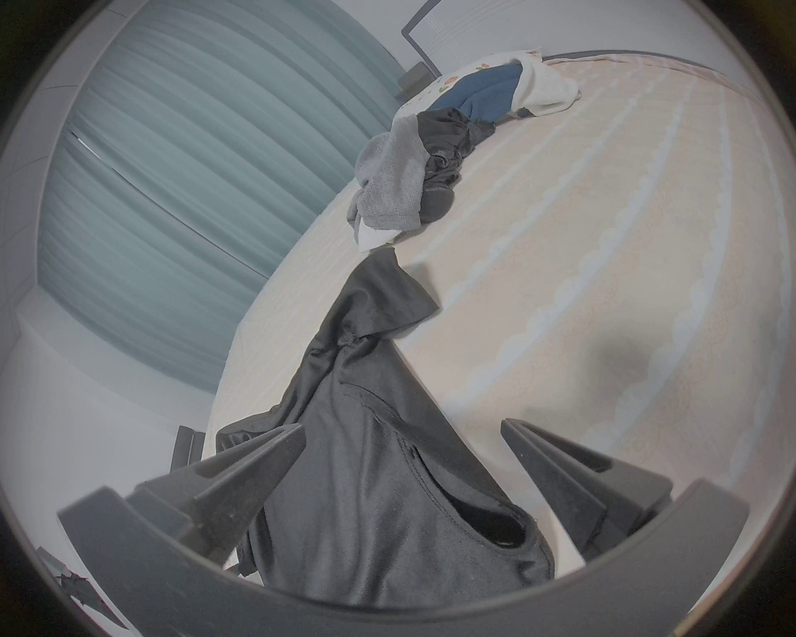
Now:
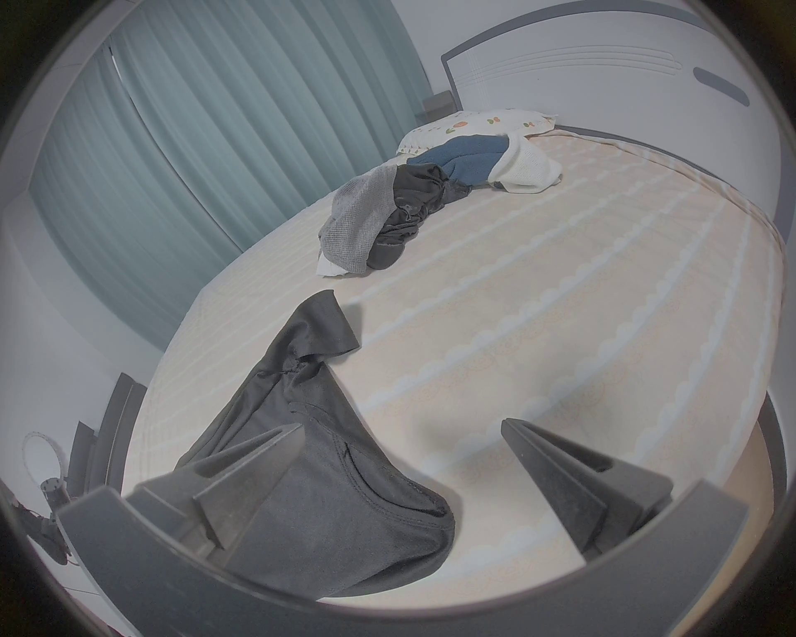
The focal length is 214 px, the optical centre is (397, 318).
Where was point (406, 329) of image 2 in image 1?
[508, 260]
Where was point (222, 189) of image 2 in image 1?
[231, 225]
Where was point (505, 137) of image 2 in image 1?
[515, 62]
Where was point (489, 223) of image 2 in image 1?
[537, 142]
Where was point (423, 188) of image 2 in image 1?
[450, 130]
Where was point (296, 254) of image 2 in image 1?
[327, 252]
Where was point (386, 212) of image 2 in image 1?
[421, 159]
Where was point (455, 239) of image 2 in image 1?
[509, 165]
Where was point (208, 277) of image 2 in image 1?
[242, 313]
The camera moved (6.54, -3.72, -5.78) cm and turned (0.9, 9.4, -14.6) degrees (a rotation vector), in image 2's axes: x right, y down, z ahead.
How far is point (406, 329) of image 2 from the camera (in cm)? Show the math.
In image 1: (508, 260)
Lens distortion: too large to triangulate
Depth by eye ≈ 23.9 cm
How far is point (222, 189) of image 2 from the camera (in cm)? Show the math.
In image 1: (231, 225)
Lens distortion: too large to triangulate
Depth by eye ≈ 101.7 cm
